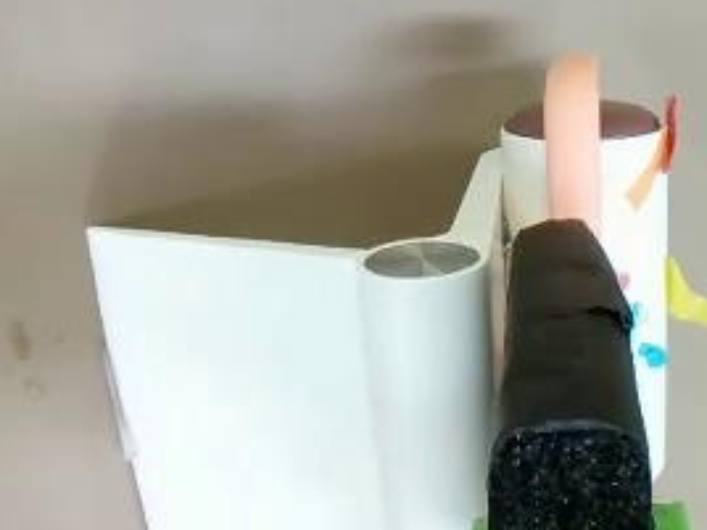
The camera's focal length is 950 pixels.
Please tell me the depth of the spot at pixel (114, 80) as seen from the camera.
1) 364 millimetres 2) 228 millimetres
2
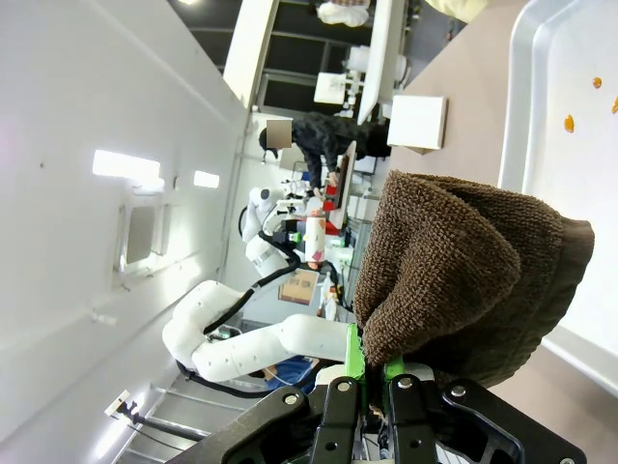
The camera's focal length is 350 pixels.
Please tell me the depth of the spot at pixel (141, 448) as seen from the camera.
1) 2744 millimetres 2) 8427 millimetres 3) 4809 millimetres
1
